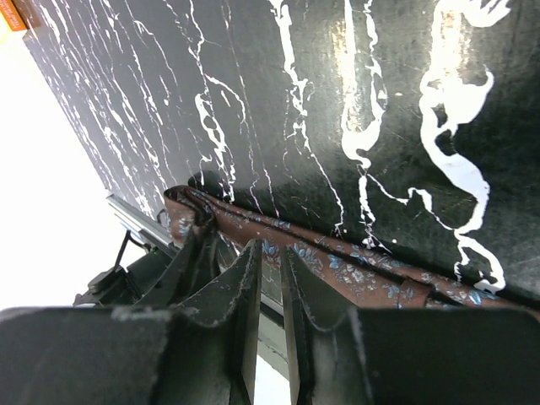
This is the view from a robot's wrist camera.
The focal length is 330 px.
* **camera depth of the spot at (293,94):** 16.6 cm
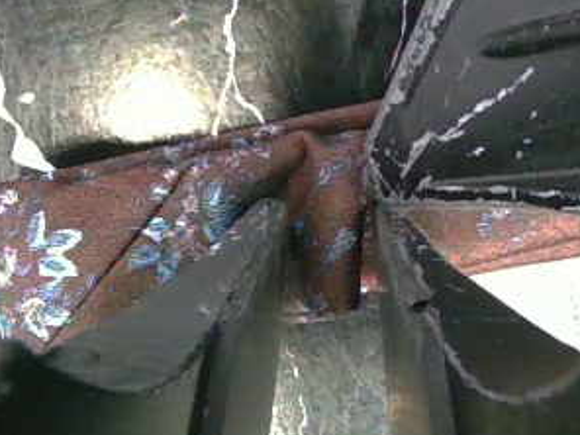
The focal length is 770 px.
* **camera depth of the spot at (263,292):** 12.3 cm
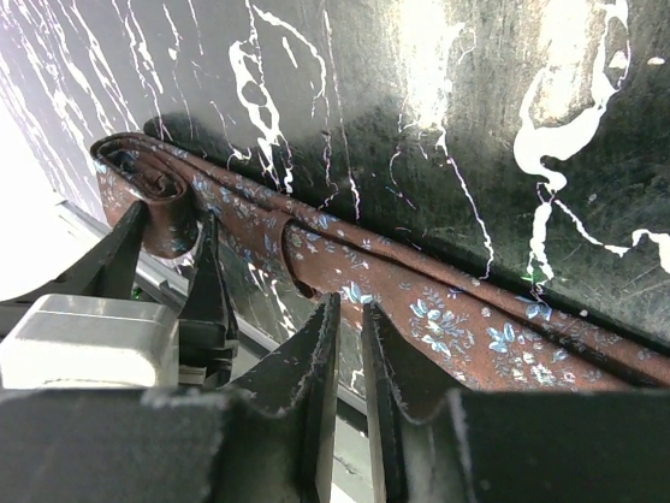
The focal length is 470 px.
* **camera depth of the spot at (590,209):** 12.1 cm
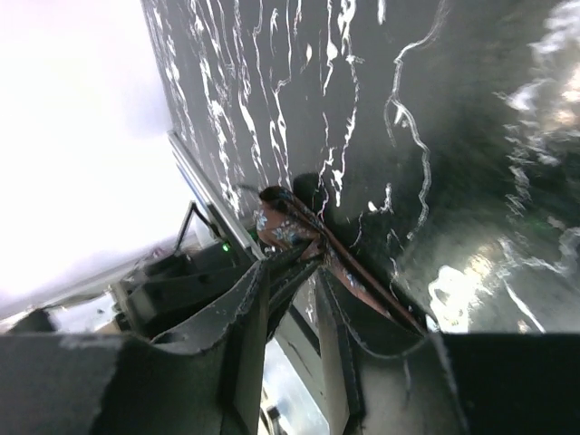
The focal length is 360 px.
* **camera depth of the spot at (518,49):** 10.2 cm
